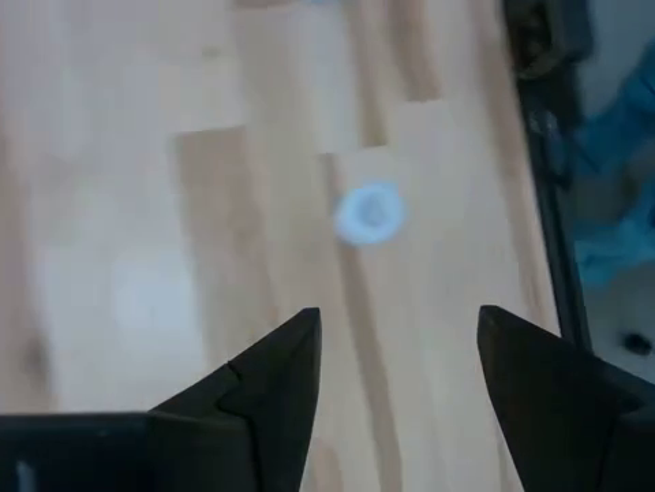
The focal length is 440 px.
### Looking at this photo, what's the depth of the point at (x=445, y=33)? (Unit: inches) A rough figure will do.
12in or so.

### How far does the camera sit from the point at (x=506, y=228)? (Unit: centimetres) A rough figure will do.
30cm or so.

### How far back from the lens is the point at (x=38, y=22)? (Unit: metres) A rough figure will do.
Roughly 0.28m.

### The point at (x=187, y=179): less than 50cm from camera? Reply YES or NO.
YES

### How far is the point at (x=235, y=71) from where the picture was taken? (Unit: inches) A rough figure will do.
Somewhere near 11in.

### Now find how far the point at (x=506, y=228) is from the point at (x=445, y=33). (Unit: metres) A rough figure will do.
Roughly 0.14m in a straight line.

